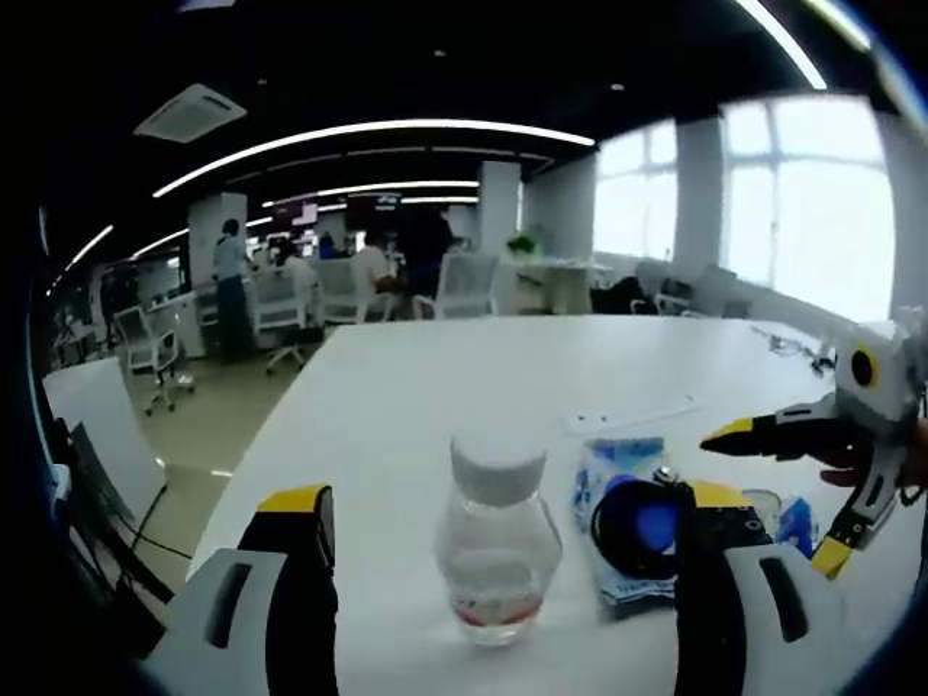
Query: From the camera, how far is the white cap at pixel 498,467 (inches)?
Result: Approximately 4 in.
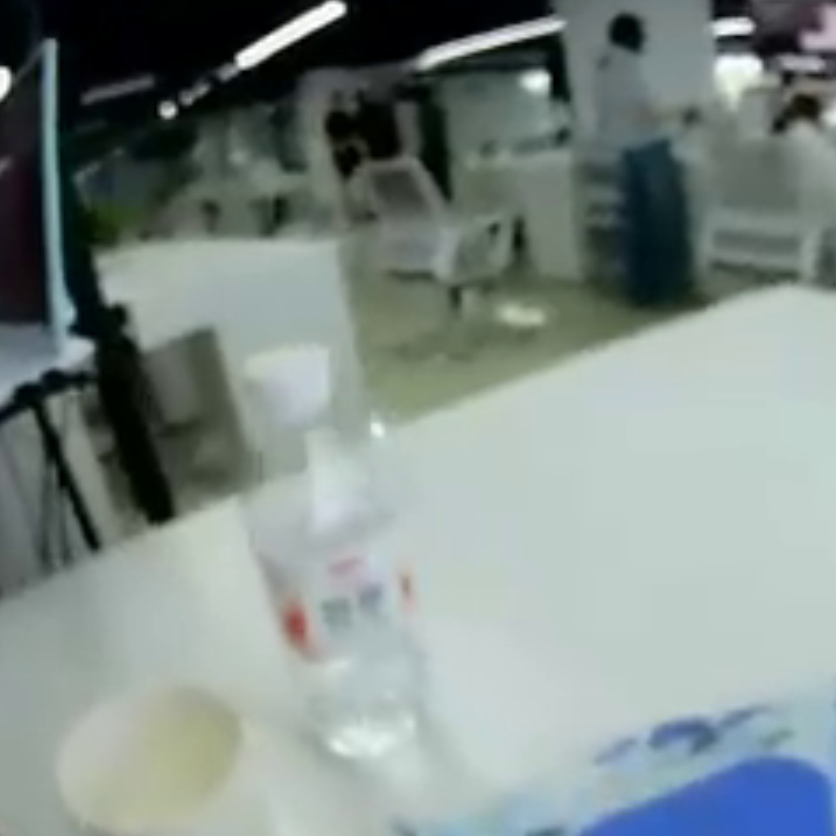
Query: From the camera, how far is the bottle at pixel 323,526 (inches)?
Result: Approximately 10 in.
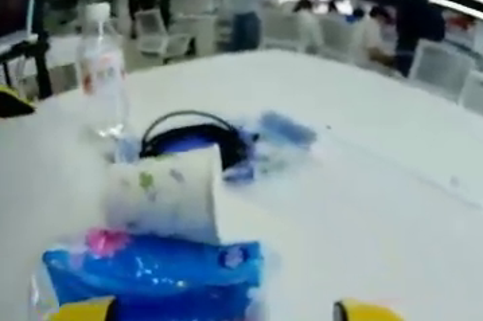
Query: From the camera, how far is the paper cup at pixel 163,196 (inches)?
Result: Approximately 7 in.
